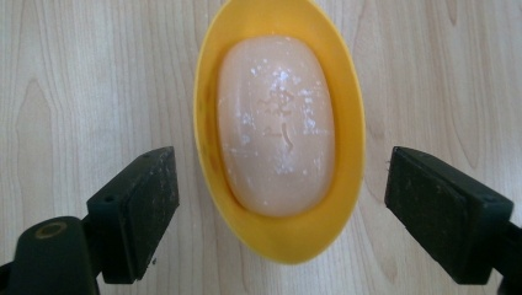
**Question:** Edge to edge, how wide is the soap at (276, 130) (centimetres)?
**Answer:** About 5.4 cm.

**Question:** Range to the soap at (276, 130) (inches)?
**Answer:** About 4.9 in.

